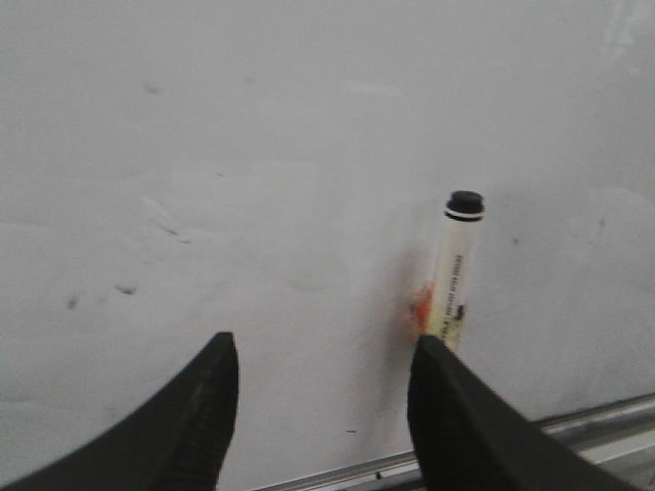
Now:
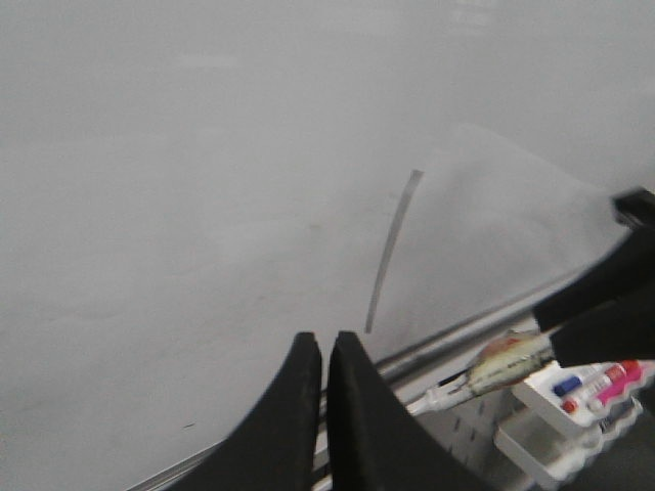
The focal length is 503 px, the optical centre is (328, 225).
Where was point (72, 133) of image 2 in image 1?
[328, 98]
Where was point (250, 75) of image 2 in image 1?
[495, 63]
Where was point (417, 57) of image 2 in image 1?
out of view
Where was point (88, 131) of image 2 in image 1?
[342, 98]
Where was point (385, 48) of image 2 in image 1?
[631, 55]
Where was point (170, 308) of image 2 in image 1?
[365, 299]
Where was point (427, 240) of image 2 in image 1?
[627, 285]
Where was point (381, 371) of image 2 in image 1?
[547, 430]
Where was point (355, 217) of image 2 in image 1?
[560, 240]
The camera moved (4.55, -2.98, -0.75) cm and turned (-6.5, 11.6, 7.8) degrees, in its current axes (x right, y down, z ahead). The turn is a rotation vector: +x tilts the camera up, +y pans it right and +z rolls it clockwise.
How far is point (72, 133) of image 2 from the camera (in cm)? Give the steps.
In image 1: (328, 98)
Lens distortion: small
Without the rotation = (328, 98) rotated by (6.5, -11.6, -7.8) degrees = (200, 40)
Parallax in x = 200 − 72 = 128 px
Pixels from centre = 200 − 328 = -128 px
Depth = (focal length × move right − pixels from centre × move ahead) ÷ parallax = (503 × 4.55 − (-128) × (-0.75)) ÷ 128 = (2288.65 − 96) ÷ 128 = 2192.65 ÷ 128 = 17.1 cm
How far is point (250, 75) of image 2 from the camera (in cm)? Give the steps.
In image 1: (495, 63)
Lens distortion: small
Without the rotation = (495, 63) rotated by (6.5, -11.6, -7.8) degrees = (366, -9)
Parallax in x = 366 − 250 = 116 px
Pixels from centre = 366 − 328 = 38 px
Depth = (focal length × move right − pixels from centre × move ahead) ÷ parallax = (503 × 4.55 − 38 × (-0.75)) ÷ 116 = (2288.65 − (-28.5)) ÷ 116 = 2317.15 ÷ 116 = 20.0 cm
